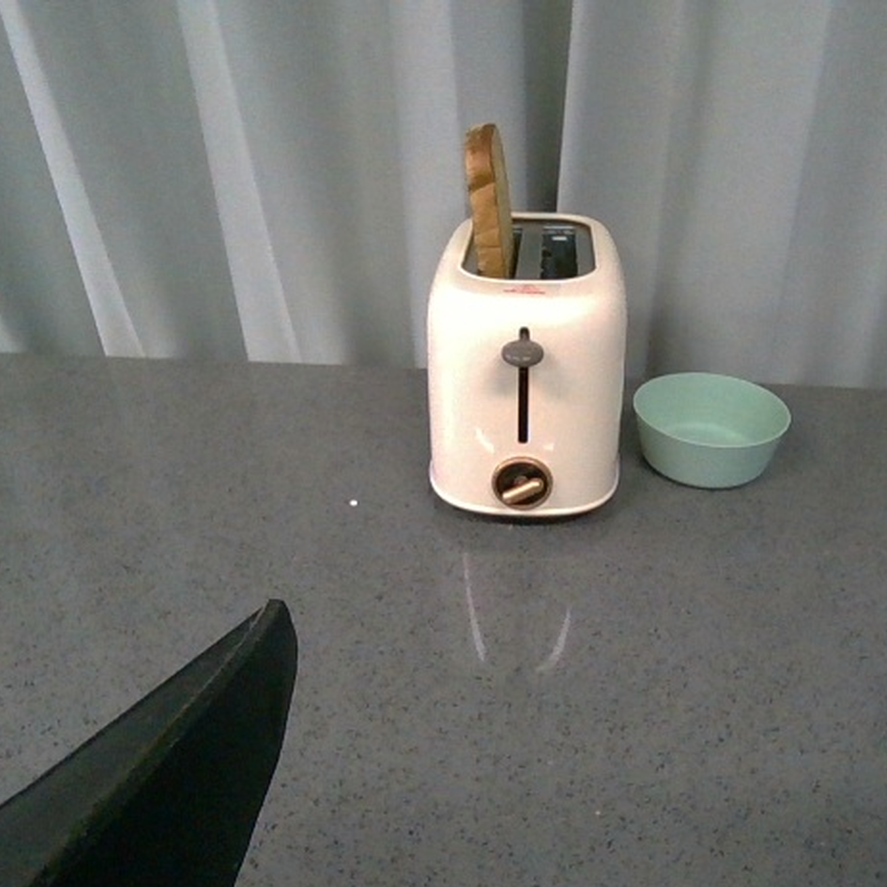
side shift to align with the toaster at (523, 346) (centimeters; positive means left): 1.0
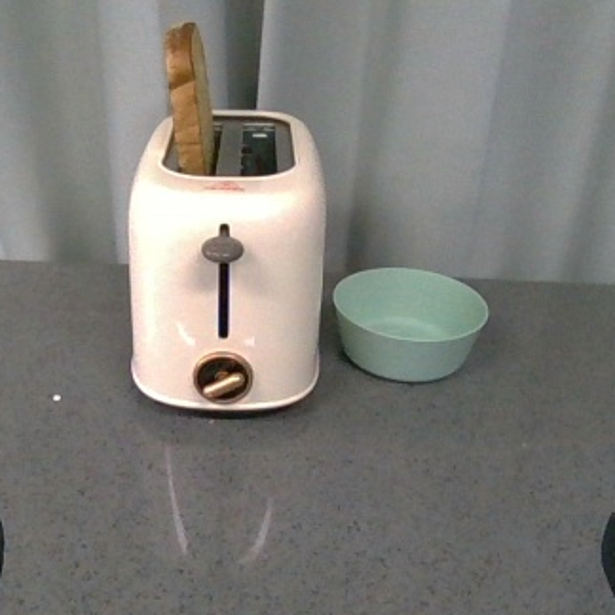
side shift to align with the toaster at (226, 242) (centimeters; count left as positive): 1.0
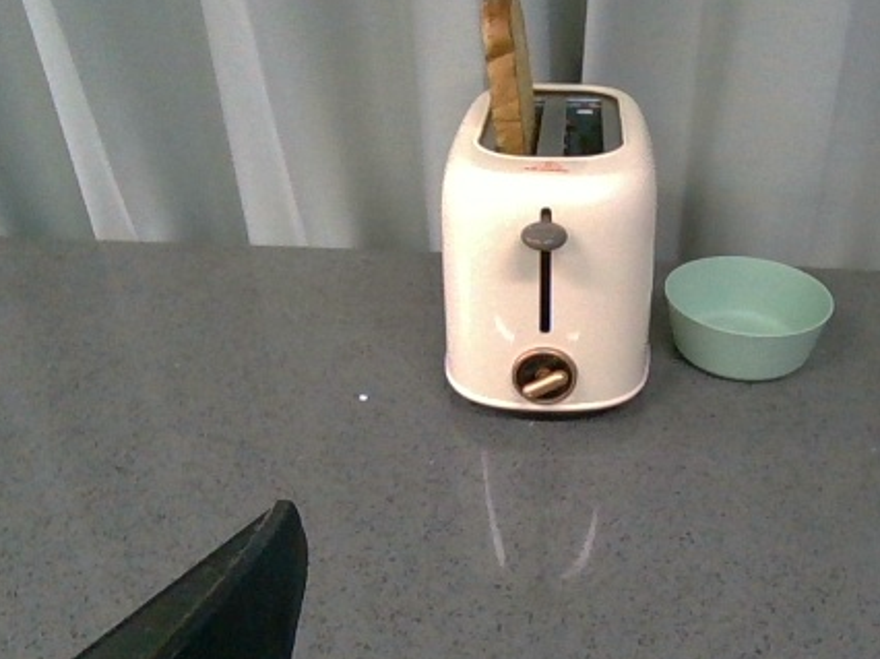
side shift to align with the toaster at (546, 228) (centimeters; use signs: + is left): 1.2
